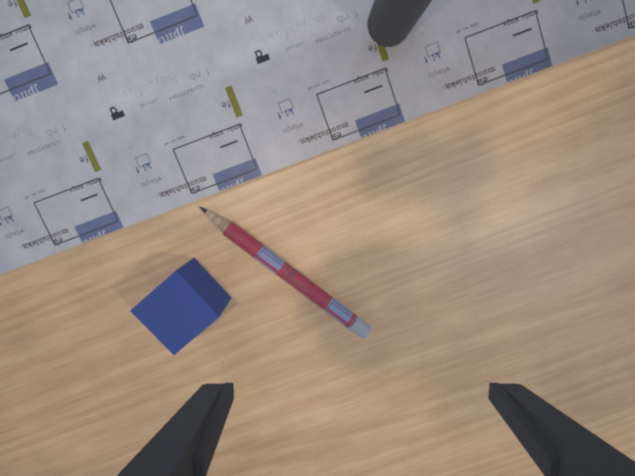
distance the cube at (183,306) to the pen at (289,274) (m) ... 0.064
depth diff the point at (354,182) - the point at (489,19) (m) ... -0.568
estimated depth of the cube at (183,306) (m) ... 0.218
